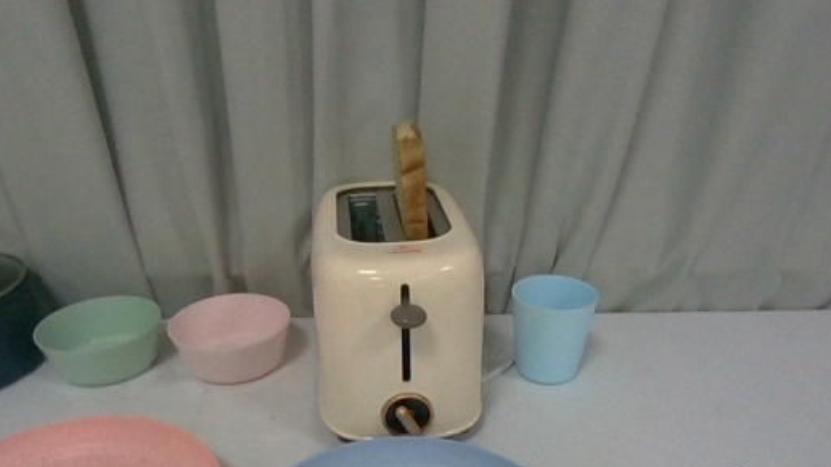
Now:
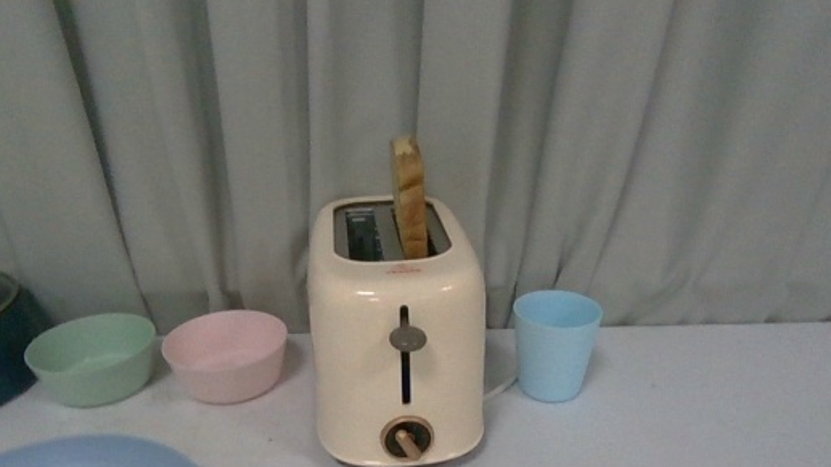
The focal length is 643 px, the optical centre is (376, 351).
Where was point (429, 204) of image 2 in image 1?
[430, 189]
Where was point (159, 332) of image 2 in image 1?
[165, 315]
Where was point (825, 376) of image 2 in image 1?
[816, 361]
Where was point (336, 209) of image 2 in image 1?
[339, 193]
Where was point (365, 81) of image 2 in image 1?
[368, 68]
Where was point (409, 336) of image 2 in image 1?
[409, 313]
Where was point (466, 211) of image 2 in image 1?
[466, 196]
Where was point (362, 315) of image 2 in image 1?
[364, 293]
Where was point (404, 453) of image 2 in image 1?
[404, 429]
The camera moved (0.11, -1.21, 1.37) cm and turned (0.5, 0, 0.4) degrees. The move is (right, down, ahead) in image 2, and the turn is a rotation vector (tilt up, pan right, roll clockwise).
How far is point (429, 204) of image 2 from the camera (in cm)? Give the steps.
Match in image 1: (430, 189)
Lens distortion: small
Without the rotation = (430, 189) rotated by (-0.5, 0, -0.4) degrees = (429, 195)
Parallax in y = 195 - 204 = -9 px, too small to triangulate
Depth by eye ≈ 58.0 cm
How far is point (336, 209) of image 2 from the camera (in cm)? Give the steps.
Match in image 1: (339, 193)
Lens distortion: small
Without the rotation = (339, 193) rotated by (-0.5, 0, -0.4) degrees = (338, 199)
Parallax in y = 199 - 209 = -10 px
Pixels from centre = 199 - 351 = -152 px
Depth = (focal length × move down - pixels from centre × move ahead) / parallax = (643 × (-1.21) - (-152) × 1.37) / (-10) = (-778.03 - (-208.24)) / (-10) = -569.79 / (-10) = 57.0 cm
